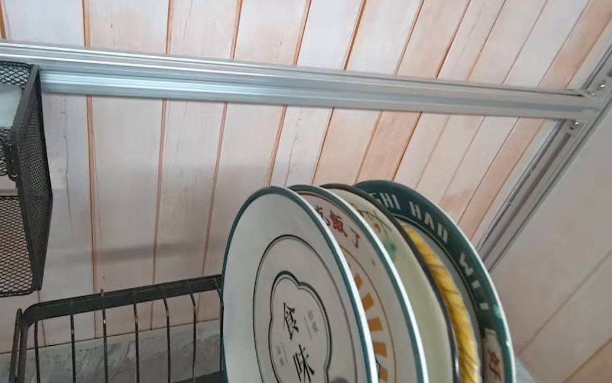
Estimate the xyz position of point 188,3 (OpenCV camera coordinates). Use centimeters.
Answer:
(-11.4, -16.9, 36.4)

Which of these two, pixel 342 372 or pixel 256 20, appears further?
pixel 256 20

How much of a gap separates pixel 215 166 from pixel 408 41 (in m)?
0.275

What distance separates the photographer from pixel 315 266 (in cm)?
24.9

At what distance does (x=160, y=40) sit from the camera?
0.372 meters

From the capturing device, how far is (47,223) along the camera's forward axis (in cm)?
33.7

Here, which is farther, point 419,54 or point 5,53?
point 419,54

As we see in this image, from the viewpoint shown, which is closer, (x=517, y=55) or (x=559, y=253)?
(x=517, y=55)

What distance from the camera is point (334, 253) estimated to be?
228mm

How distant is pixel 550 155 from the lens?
2.323 feet

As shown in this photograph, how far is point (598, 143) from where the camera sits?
26.37 inches

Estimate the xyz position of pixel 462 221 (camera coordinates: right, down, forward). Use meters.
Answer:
(0.280, 0.051, 0.765)

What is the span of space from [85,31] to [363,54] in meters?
0.302

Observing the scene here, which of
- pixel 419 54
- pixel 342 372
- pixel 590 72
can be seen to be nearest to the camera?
pixel 342 372

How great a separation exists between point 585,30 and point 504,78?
0.400ft

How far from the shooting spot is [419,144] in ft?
1.991

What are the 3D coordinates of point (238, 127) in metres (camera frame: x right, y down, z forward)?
(-0.083, -0.071, 0.464)

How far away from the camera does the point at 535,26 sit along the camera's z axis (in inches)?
21.81

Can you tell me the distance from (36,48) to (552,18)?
612 mm

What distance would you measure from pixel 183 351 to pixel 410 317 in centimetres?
44.5

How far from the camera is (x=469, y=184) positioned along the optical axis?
2.321 ft

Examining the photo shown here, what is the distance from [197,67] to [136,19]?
7.1 centimetres

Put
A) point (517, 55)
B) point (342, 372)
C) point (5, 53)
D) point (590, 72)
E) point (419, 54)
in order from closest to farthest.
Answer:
point (342, 372), point (5, 53), point (419, 54), point (517, 55), point (590, 72)
